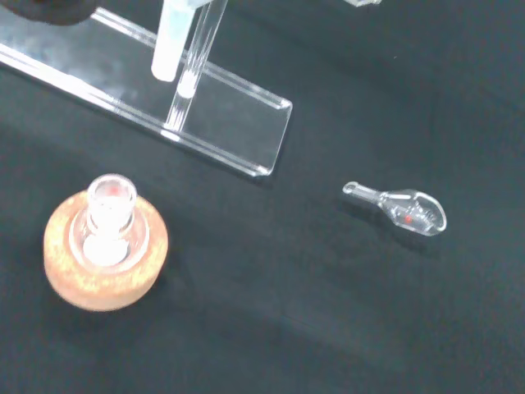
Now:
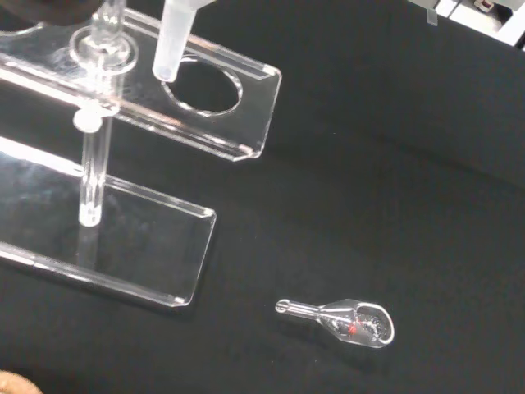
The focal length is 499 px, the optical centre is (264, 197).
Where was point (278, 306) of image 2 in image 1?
[346, 187]
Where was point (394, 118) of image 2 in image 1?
[449, 52]
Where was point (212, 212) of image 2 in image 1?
[288, 103]
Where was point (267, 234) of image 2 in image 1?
[335, 131]
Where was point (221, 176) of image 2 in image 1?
[295, 77]
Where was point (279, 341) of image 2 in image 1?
[345, 217]
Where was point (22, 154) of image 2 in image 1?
[127, 29]
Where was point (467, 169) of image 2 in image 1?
[512, 106]
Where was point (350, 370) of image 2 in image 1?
[405, 250]
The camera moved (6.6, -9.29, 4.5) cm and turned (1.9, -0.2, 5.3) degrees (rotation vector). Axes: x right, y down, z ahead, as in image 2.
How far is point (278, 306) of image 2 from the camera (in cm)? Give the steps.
Match in image 1: (346, 187)
Lens distortion: small
Corrected for the turn = (346, 187) rotated by (-1.9, 0.2, -5.3) degrees = (347, 196)
Shift in y = 196 - 306 = -110 px
Pixels from centre = 196 - 197 = -1 px
Depth = (focal length * move down - pixels from centre * move ahead) / shift = (499 * (-9.29) - (-1) * 4.5) / (-110) = (-4635.71 - (-4.5)) / (-110) = -4631.21 / (-110) = 42.1 cm
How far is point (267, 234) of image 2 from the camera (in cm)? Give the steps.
Match in image 1: (335, 131)
Lens distortion: small
Corrected for the turn = (335, 131) rotated by (-1.9, 0.2, -5.3) degrees = (331, 141)
Shift in y = 141 - 234 = -93 px
Pixels from centre = 141 - 197 = -56 px
Depth = (focal length * move down - pixels from centre * move ahead) / shift = (499 * (-9.29) - (-56) * 4.5) / (-93) = (-4635.71 - (-252)) / (-93) = -4383.71 / (-93) = 47.1 cm
